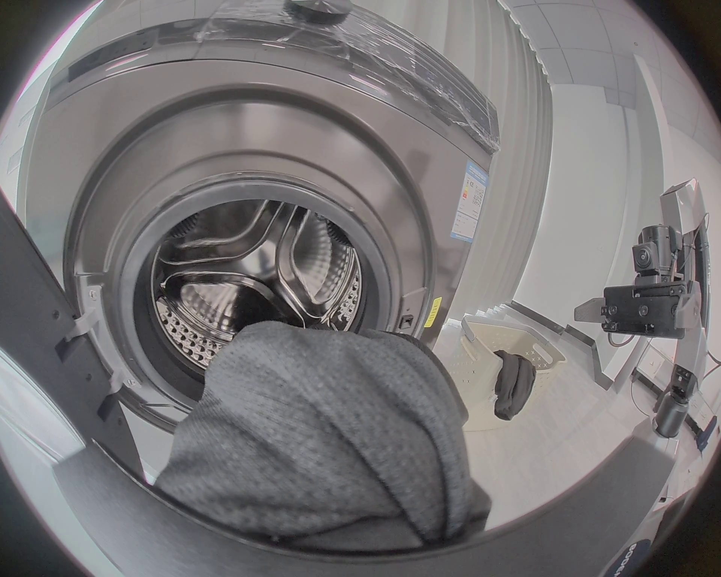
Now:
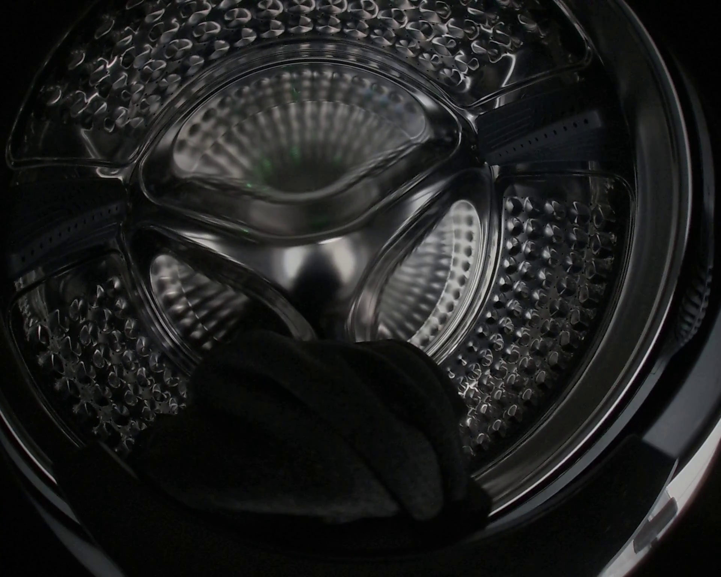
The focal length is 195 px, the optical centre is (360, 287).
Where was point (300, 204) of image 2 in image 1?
[241, 236]
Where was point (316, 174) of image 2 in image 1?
[242, 221]
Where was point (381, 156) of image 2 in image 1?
[265, 199]
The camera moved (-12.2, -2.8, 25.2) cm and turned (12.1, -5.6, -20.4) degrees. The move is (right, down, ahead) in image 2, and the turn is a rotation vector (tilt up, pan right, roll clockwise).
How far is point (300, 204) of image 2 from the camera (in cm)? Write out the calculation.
In image 1: (241, 236)
Lens distortion: too large to triangulate
Estimated depth ≈ 16.3 cm
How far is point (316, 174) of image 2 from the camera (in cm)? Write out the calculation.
In image 1: (242, 221)
Lens distortion: too large to triangulate
Estimated depth ≈ 16.2 cm
